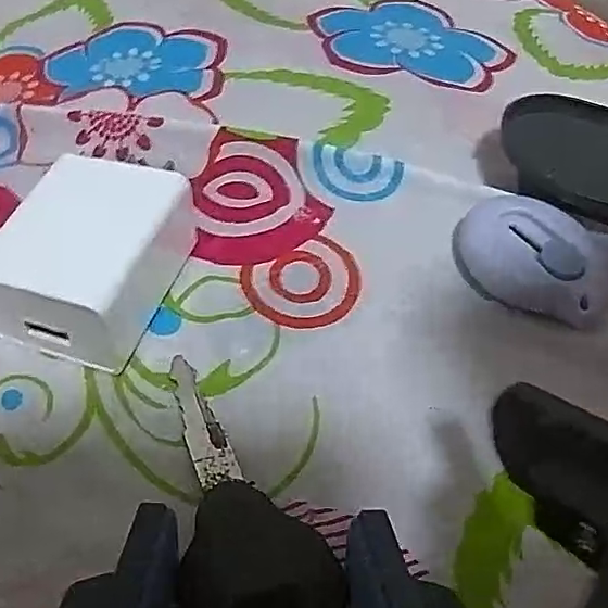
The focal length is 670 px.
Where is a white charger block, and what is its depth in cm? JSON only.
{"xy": [83, 263], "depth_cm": 14.2}
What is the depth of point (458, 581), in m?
0.121
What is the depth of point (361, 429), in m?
0.142
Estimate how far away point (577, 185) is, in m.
0.166
